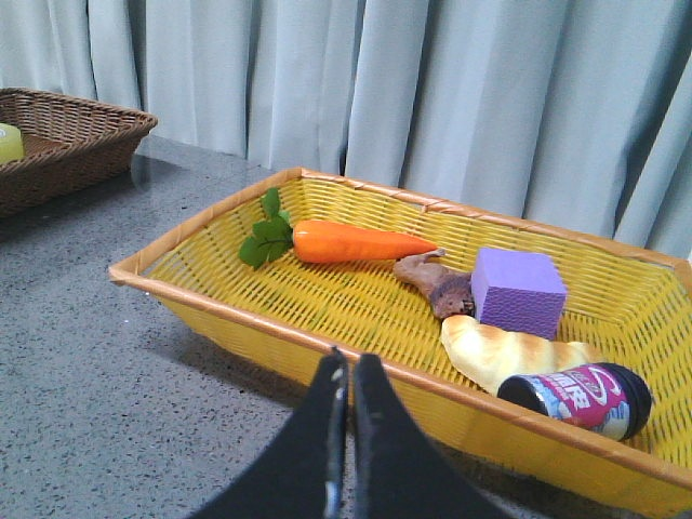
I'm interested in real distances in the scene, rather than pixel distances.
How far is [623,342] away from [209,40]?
617mm

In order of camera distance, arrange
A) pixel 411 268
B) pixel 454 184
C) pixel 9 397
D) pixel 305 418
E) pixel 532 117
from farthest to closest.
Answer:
pixel 454 184
pixel 532 117
pixel 411 268
pixel 9 397
pixel 305 418

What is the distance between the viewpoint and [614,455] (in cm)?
24.7

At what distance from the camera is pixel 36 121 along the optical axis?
0.710m

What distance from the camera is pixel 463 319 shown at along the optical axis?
0.405 m

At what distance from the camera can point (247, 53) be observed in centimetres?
72.7

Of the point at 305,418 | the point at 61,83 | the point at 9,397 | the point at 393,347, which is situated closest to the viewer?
the point at 305,418

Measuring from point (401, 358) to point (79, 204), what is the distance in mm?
392

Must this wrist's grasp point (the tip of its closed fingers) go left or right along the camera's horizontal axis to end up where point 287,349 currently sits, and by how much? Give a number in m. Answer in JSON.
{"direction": "left", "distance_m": 0.038}

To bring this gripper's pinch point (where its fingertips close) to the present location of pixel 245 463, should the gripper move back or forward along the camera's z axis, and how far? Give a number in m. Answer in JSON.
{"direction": "forward", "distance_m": 0.186}

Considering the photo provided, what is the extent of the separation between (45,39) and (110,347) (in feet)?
2.242

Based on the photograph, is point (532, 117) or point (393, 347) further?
point (532, 117)

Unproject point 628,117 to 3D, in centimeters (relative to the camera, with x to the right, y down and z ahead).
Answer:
(30.3, -14.2, 58.0)

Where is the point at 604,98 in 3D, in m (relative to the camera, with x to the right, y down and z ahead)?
(0.282, -0.165, 0.591)

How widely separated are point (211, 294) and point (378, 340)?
137 mm

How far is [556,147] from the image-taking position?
0.634 meters

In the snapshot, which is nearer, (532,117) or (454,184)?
(532,117)

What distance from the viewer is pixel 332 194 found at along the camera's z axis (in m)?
0.565

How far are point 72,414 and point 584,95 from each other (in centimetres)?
58.1

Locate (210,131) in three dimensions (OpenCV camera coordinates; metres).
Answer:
(-0.207, -0.173, 0.788)

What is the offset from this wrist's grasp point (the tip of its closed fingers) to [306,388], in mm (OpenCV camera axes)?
(-31, 65, 246)

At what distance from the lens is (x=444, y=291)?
1.439ft

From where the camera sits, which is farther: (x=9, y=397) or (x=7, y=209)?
(x=7, y=209)

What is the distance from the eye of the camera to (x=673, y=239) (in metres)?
0.617

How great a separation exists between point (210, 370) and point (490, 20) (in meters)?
0.468

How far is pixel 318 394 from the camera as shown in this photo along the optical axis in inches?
3.71

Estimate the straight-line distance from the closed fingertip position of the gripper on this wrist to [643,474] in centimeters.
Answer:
19.8
